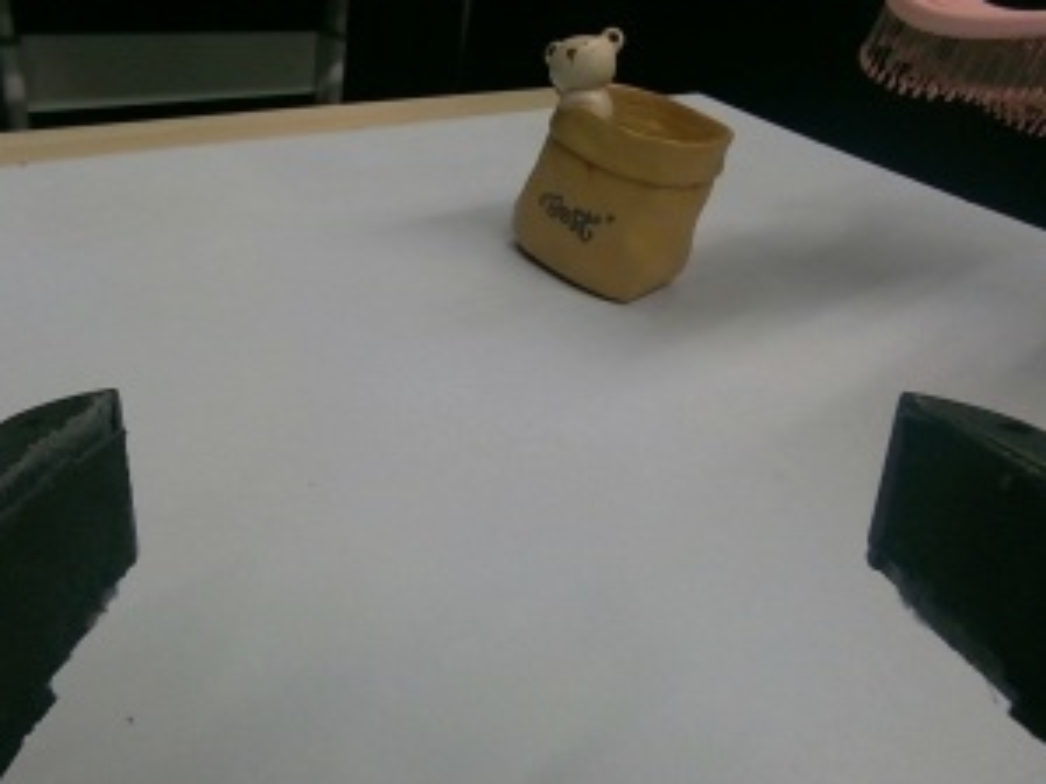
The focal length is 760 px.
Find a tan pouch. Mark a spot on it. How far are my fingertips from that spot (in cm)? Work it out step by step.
Where the fingertips would meet: pixel (498, 418), depth ≈ 11.4 cm
Tan pouch: pixel (627, 169), depth ≈ 31.6 cm
Ahead = object depth − fingertip depth = 31.6 − 11.4 = 20.2 cm
Right of the fingertips ≈ 7.1 cm
Down from the fingertips ≈ -9.0 cm
Total distance = √(ahead² + right² + down²) = √(20.2² + 7.1² + (-9.0)²) = 23.2 cm
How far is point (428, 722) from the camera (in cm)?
17.5
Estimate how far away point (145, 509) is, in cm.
21.1
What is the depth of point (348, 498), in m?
0.227
